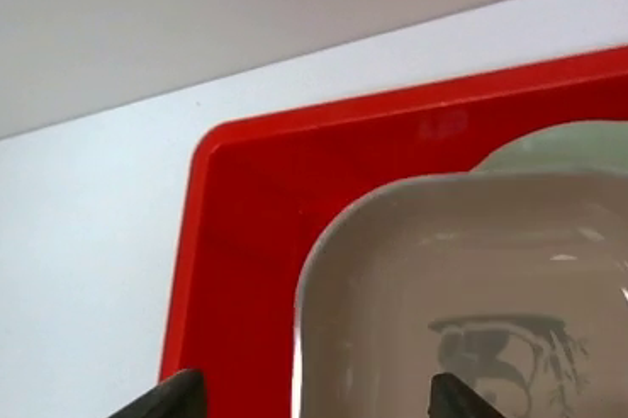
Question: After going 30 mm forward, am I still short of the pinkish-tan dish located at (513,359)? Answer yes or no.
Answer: yes

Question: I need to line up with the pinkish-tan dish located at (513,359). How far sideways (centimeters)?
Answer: 6.5 cm right

